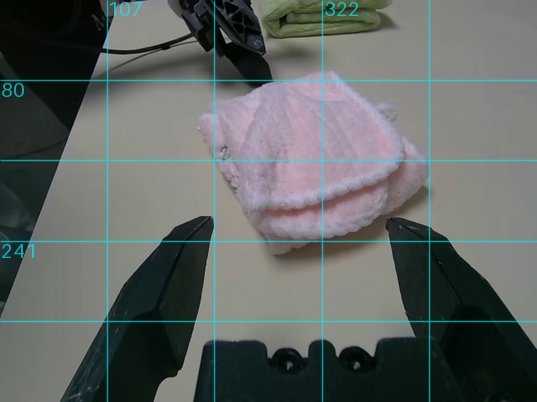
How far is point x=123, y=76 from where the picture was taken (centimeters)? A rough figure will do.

approximately 39 cm

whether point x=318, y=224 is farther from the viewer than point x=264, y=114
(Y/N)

N

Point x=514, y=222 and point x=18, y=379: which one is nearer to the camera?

point x=18, y=379

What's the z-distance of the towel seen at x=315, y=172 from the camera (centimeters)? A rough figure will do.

approximately 21 cm

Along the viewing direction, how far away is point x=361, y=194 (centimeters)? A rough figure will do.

approximately 21 cm

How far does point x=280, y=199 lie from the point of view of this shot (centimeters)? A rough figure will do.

approximately 20 cm

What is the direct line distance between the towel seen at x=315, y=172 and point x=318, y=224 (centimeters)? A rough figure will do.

approximately 3 cm

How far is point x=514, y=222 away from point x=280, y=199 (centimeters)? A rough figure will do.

approximately 16 cm

